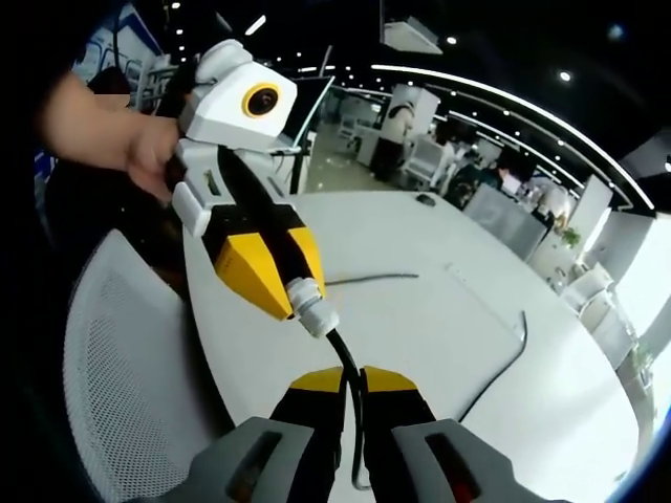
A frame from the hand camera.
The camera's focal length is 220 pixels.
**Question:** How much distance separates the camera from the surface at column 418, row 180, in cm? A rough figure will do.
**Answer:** around 300 cm

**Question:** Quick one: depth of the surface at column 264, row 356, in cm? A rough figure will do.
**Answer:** around 27 cm

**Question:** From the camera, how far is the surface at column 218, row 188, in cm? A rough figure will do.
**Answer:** around 11 cm

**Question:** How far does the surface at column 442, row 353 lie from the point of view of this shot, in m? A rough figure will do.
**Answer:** around 0.34 m

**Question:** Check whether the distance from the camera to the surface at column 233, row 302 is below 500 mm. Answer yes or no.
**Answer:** yes

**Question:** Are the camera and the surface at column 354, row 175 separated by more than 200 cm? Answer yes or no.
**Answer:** yes

